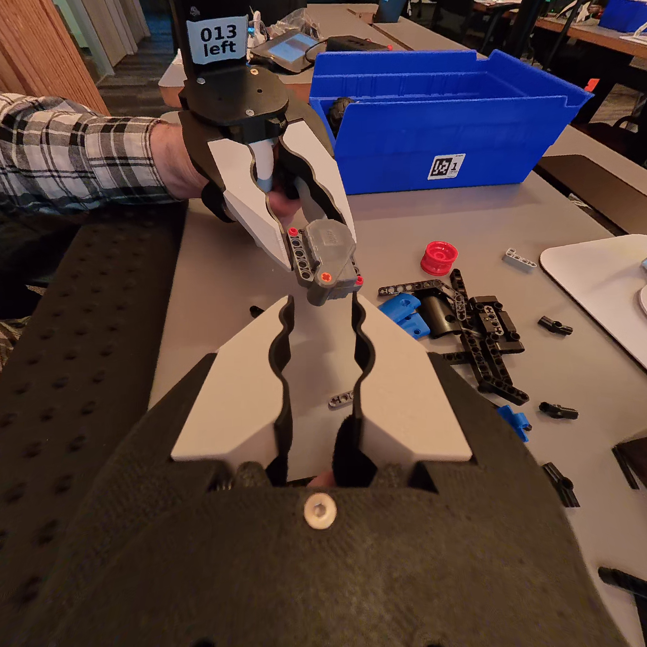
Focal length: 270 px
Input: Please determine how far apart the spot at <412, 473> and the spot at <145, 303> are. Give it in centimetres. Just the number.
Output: 24.6
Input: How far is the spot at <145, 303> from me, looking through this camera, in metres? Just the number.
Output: 0.231
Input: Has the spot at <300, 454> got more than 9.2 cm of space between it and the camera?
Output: yes
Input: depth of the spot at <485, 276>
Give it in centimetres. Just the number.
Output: 28.0
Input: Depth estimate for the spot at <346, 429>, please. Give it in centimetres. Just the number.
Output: 18.8
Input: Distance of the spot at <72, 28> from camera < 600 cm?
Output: yes
